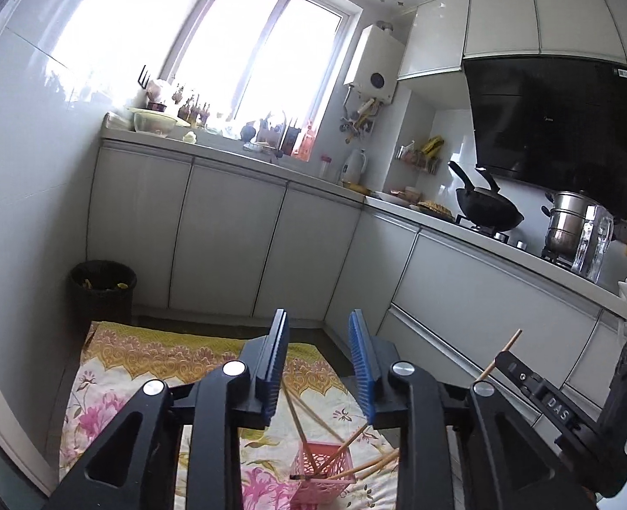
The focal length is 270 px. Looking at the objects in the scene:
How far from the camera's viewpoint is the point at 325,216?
1.219m

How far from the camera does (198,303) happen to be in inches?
43.13

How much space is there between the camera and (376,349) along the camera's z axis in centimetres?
9.1

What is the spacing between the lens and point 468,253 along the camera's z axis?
765 millimetres

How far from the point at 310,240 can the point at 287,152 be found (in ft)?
2.199

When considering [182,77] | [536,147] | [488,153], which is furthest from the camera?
[182,77]

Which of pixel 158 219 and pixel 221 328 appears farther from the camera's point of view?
pixel 221 328

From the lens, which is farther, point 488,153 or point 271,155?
point 271,155

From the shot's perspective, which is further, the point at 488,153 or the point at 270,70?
the point at 270,70

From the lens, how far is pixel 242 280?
3.784 feet

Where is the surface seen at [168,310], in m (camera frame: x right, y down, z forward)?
(-0.635, 0.244, 1.040)

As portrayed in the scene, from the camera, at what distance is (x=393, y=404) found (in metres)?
0.065

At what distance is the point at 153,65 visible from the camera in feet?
3.162

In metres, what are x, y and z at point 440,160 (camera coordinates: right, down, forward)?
(0.812, -0.610, 1.520)

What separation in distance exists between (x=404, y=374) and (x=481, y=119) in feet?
4.769

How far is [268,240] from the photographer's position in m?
1.140

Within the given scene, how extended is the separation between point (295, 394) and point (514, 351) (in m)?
0.609

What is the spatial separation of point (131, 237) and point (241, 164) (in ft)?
1.716

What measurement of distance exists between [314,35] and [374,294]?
178.4 centimetres

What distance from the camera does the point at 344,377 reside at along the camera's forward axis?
1.131m

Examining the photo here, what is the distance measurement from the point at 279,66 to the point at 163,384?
190.5 centimetres

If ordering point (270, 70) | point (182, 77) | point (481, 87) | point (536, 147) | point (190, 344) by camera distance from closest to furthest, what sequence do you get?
point (190, 344)
point (536, 147)
point (481, 87)
point (182, 77)
point (270, 70)

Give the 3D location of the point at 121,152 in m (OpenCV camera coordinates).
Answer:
(-0.711, -0.371, 0.751)
